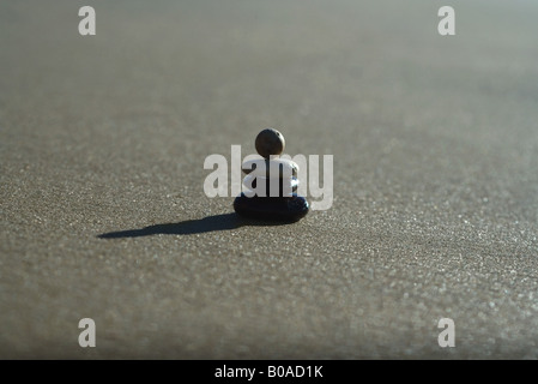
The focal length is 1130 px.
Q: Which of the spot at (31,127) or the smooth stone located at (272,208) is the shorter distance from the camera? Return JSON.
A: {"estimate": "smooth stone located at (272,208)"}
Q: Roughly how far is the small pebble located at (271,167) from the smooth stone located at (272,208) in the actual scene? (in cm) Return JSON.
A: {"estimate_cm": 3.0}
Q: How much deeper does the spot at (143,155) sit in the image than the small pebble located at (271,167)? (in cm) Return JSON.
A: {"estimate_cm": 18.0}
